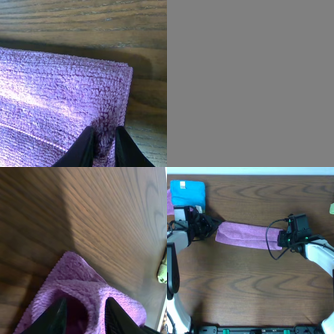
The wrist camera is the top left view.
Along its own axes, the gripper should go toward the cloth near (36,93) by 5 cm left and 2 cm up.
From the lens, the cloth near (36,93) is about 11 cm away.
